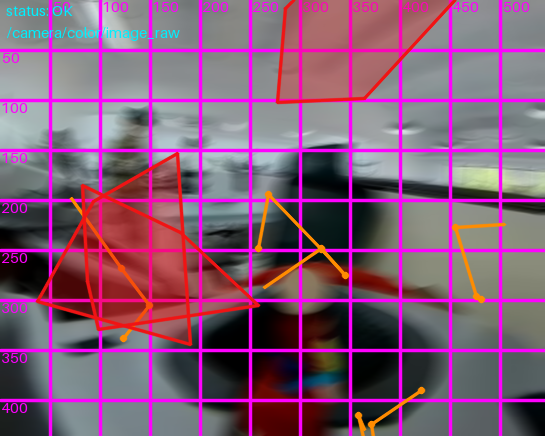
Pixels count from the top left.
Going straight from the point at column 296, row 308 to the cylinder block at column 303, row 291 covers 1 cm.
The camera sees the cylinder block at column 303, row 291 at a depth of 11 cm.
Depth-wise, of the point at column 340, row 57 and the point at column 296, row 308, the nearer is the point at column 296, row 308.
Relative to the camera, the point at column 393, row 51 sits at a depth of 229 cm.
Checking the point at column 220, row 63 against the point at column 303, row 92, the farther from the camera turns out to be the point at column 303, row 92.
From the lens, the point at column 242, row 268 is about 121 cm away.
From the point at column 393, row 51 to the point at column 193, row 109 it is 424 cm.
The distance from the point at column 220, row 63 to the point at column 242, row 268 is 420 cm.
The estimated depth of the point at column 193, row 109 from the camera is 356 cm.
